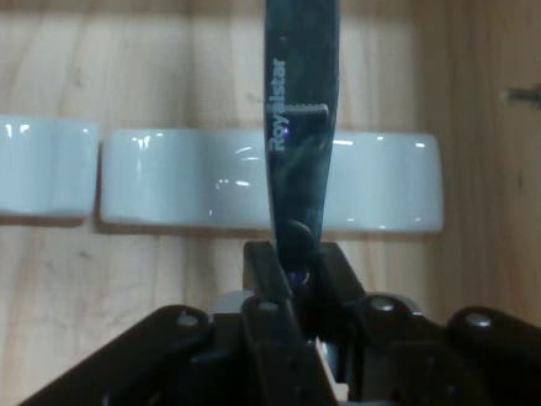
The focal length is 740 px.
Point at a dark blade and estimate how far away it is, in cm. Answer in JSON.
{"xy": [301, 12], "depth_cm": 16.9}
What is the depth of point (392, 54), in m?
0.262
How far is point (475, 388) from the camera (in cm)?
10.3
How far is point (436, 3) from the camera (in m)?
0.265
